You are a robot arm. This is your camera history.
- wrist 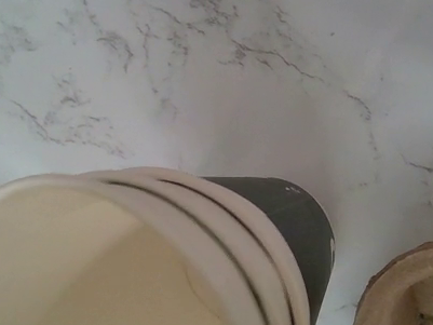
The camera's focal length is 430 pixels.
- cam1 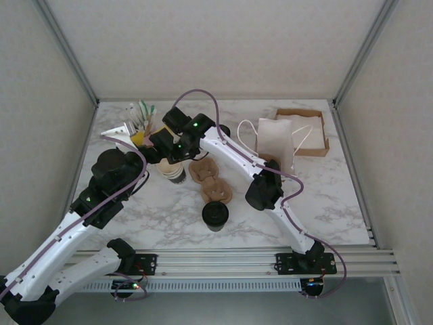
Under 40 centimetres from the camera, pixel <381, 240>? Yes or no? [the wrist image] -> yes
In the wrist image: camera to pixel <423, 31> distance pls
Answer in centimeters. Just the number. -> 19.6
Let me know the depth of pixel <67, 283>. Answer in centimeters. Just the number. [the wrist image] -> 12.1
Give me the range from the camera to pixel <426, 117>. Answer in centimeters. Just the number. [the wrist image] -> 19.7
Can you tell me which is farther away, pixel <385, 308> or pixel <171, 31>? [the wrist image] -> pixel <171, 31>
